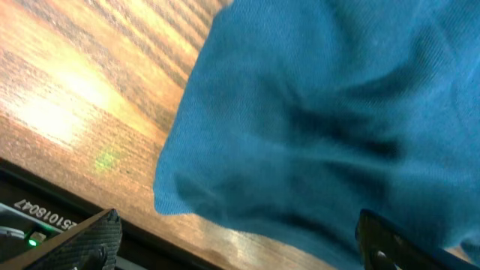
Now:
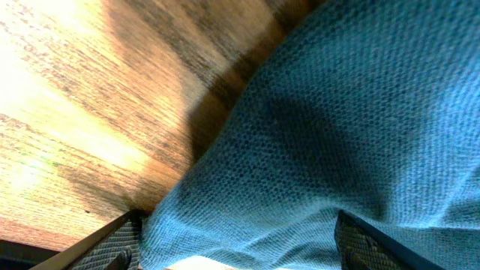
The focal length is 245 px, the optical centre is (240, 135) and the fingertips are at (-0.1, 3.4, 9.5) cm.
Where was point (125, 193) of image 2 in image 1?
[148, 157]
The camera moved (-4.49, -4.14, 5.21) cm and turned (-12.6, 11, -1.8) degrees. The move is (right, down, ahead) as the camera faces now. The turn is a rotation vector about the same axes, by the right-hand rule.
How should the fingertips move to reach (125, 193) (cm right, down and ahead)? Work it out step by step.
Same point in image 1: (148, 157)
Lens distortion: small
Corrected for the turn = (148, 157) rotated by (12.6, -11, 1.8) degrees = (89, 98)
Parallax in y = 98 - 193 = -95 px
Pixels from centre = 98 - 135 = -37 px
Depth = (focal length · move down - pixels from centre · move ahead) / parallax = (245 · (-4.14) - (-37) · 5.21) / (-95) = (-1014.3 - (-192.77)) / (-95) = -821.53 / (-95) = 8.6 cm
Right of the camera = (x - centre x) · depth / focal length = (125 - 240) · 8.6 / 245 = -4.0 cm
Down from the camera = (y - centre y) · depth / focal length = (193 - 135) · 8.6 / 245 = 2.0 cm
From the fingertips = (right, down, depth) - fingertips = (-4.0, 2.0, 8.6) - (-0.1, 3.4, 9.5) = (-3.9, -1.4, -0.9) cm
Between the fingers? maybe
